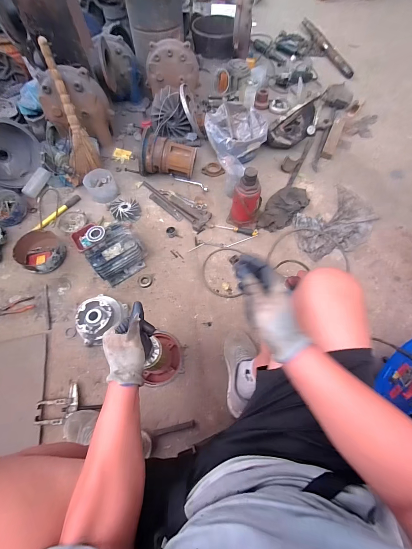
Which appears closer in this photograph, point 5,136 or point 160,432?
point 160,432

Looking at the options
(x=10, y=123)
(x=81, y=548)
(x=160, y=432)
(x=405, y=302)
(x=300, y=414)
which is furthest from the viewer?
(x=10, y=123)

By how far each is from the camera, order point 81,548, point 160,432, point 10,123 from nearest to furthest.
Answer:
point 81,548 < point 160,432 < point 10,123

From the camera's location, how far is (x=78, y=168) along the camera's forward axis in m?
1.310

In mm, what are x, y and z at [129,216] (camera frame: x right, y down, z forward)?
(-389, -293, 1266)

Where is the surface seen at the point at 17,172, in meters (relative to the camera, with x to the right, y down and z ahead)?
(-1.061, -0.572, 1.404)

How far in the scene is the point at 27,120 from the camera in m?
1.421

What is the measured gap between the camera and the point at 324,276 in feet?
1.675

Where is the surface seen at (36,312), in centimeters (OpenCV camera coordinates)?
(-73.0, 16.4, 107.5)

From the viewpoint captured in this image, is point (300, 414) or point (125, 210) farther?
point (125, 210)

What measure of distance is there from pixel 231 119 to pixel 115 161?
2.453ft

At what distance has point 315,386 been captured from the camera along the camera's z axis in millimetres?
368

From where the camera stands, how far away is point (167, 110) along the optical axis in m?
1.424

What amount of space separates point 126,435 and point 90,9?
2.560m

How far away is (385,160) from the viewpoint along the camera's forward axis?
1708 millimetres

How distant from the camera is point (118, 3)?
5.675 ft

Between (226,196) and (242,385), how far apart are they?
3.094 feet

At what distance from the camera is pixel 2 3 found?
1077 millimetres

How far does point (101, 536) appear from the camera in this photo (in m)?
0.329

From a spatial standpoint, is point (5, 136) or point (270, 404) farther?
point (5, 136)

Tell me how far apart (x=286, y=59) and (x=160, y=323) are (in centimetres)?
252.9

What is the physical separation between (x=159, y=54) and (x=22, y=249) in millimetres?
1294

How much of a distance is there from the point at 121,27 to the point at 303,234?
1790 millimetres
